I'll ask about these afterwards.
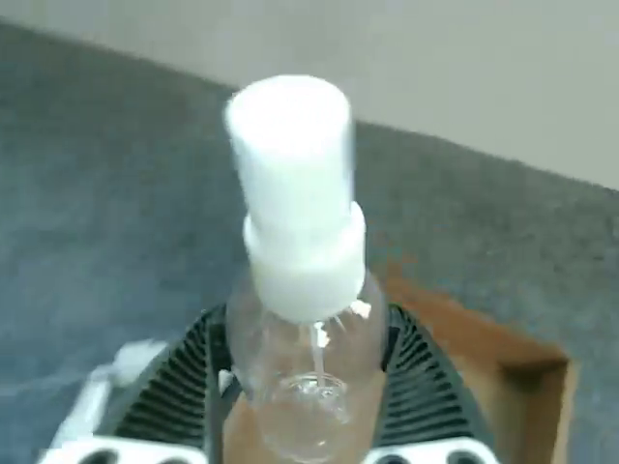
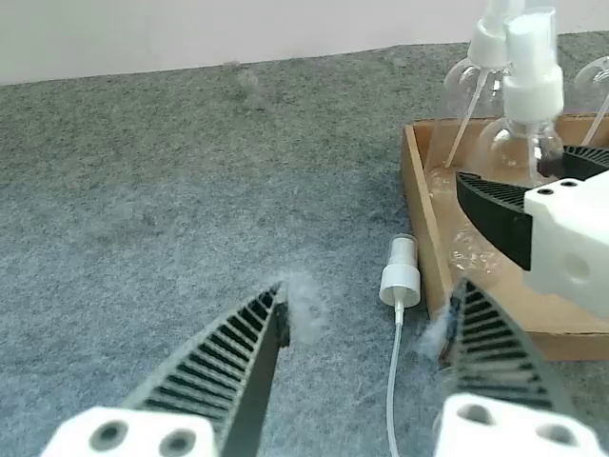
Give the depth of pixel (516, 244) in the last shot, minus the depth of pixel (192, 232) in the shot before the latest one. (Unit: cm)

-16.3 centimeters.

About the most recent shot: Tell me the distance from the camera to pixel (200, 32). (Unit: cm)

39.8 centimeters.

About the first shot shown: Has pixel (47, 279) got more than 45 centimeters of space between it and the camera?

No.

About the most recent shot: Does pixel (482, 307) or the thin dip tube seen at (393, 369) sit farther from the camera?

The thin dip tube seen at (393, 369).

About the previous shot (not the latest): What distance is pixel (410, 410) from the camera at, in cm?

8.8 centimeters.

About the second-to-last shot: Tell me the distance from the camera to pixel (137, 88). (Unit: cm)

42.0 centimeters.

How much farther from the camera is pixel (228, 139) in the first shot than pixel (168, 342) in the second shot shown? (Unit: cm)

13.6 centimeters.

